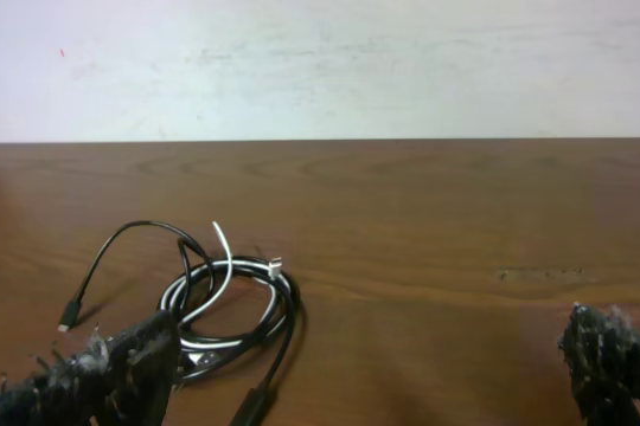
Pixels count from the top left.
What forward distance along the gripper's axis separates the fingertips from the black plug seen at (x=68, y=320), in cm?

19.0 cm

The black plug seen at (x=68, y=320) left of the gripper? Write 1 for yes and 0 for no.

1

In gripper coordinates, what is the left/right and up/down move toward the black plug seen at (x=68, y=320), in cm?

26.0 cm to the left, then 15.4 cm down

